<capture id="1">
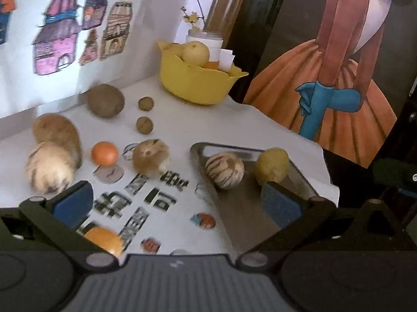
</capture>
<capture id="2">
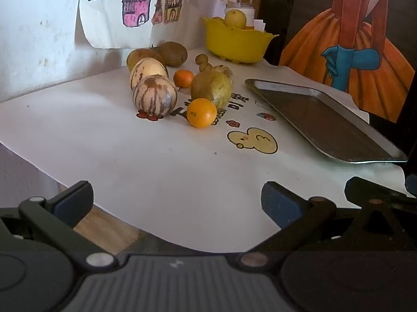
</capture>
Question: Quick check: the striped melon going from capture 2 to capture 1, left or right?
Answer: right

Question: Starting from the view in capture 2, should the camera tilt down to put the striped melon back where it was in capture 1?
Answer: no

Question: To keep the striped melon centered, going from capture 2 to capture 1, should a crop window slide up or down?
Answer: down

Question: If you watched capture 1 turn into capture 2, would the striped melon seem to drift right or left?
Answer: left

